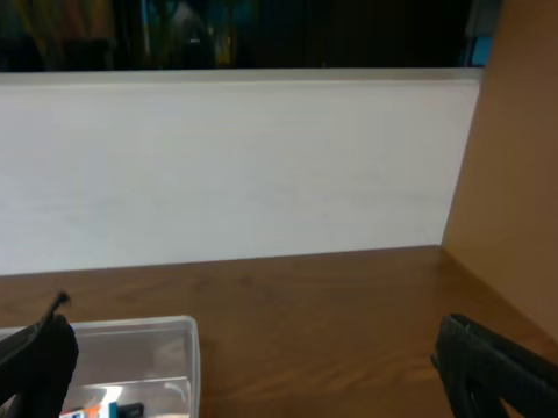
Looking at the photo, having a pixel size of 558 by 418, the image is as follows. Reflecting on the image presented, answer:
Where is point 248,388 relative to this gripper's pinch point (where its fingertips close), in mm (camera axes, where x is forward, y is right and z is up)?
(407, -35, -206)

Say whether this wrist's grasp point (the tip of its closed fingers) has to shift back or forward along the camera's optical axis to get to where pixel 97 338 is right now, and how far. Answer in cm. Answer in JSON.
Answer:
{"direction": "forward", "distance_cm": 36.5}

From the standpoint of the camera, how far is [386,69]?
71.9 centimetres

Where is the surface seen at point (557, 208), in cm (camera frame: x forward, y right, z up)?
(60.9, 42.8, 0.1)

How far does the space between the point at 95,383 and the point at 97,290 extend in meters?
0.222

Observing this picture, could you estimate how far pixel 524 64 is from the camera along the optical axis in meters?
0.653

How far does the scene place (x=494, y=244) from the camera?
2.414ft

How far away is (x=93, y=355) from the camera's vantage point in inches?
18.48

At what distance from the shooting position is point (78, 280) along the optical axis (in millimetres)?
702

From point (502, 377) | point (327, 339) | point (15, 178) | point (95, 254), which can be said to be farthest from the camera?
point (95, 254)

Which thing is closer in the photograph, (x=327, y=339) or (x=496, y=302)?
(x=327, y=339)

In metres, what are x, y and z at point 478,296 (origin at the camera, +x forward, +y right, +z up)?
(0.714, 0.363, -0.160)

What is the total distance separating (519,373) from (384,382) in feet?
1.667

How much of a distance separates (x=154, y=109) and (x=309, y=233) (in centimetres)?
39.8

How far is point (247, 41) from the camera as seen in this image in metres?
0.657

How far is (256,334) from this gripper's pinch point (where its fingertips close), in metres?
0.528

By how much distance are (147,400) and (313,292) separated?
341 mm

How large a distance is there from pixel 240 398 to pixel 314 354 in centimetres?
13.2

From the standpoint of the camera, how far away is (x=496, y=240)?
2.392 ft

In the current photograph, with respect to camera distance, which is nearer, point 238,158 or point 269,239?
point 238,158

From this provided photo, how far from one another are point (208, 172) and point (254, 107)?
0.147m

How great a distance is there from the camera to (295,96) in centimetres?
68.2

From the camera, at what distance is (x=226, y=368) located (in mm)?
529

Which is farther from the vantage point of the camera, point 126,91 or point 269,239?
point 269,239

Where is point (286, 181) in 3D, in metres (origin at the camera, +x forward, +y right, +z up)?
(0.747, 0.013, 0.054)

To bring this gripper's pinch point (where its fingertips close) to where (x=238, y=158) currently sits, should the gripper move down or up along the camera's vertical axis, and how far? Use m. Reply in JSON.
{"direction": "up", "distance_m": 0.129}

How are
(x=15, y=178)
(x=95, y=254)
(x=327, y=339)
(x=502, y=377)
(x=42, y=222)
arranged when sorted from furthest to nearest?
1. (x=95, y=254)
2. (x=42, y=222)
3. (x=15, y=178)
4. (x=327, y=339)
5. (x=502, y=377)
